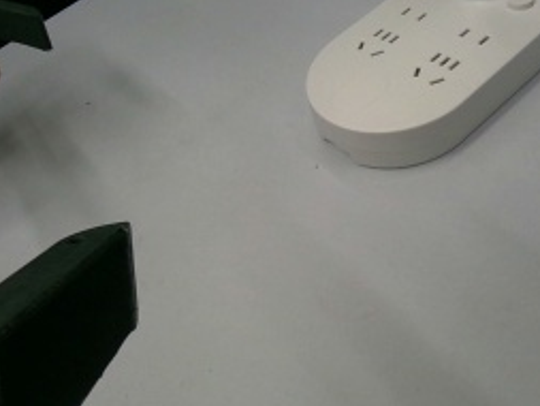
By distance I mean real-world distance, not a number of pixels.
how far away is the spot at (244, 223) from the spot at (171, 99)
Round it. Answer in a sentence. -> The spot at (171, 99) and the spot at (244, 223) sit about 14 cm from each other.
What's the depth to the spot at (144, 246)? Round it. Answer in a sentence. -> Relative to the camera, the spot at (144, 246) sits at a depth of 28 cm.
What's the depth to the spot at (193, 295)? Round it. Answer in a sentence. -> The range from the camera to the spot at (193, 295) is 25 cm.
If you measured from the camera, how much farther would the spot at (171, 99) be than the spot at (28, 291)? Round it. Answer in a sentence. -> Relative to the camera, the spot at (171, 99) is deeper than the spot at (28, 291) by 29 cm.
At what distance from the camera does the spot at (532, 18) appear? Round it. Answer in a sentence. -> The camera is separated from the spot at (532, 18) by 24 cm.
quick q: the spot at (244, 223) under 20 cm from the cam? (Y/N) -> N
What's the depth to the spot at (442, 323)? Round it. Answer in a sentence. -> The estimated depth of the spot at (442, 323) from the camera is 19 cm.
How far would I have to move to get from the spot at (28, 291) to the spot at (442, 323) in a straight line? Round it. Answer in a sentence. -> A string stretched from the spot at (28, 291) to the spot at (442, 323) would measure 17 cm.
